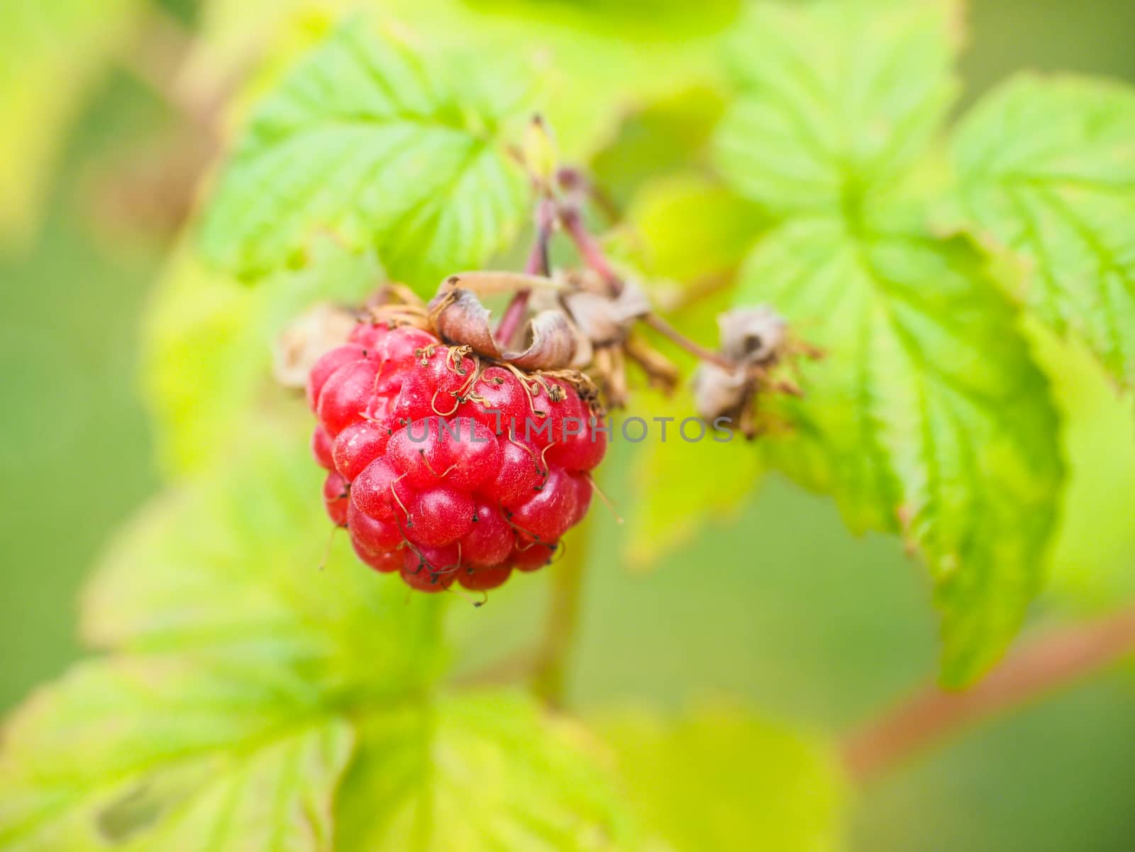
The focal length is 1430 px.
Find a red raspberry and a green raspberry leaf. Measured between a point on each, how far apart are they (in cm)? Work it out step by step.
Red raspberry: at (448, 459), depth ≈ 8.0 cm
Green raspberry leaf: at (918, 414), depth ≈ 9.1 cm
Offset in the image plane ≈ 2.9 cm
Depth offset = 9.1 - 8.0 = 1.1 cm
Distance = sqrt(offset in the image plane^2 + depth offset^2) = sqrt(2.9^2 + 1.1^2) = 3.1 cm
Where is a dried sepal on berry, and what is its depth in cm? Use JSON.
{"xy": [484, 342], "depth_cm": 8.2}
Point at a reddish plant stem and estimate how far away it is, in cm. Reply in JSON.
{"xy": [530, 268], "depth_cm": 8.8}
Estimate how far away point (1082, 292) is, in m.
0.090
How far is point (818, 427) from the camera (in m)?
0.092
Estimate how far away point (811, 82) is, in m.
0.107
